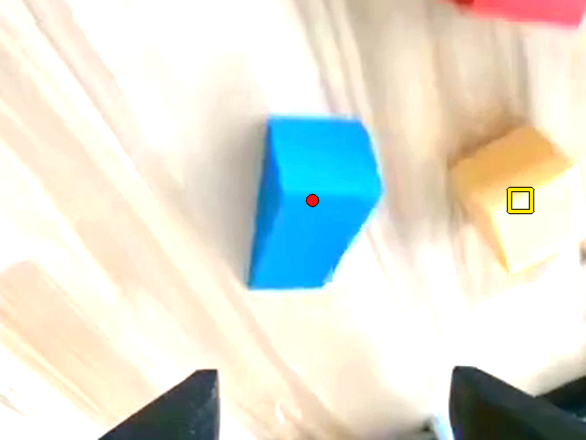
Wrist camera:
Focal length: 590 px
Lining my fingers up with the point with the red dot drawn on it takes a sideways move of 0.3cm to the left.
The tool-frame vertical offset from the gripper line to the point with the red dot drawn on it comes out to 2.2cm up.
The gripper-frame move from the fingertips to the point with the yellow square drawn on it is 6.0cm to the right, 2.0cm up and 7.8cm forward.
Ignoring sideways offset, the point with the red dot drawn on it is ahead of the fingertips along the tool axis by 6.8cm.
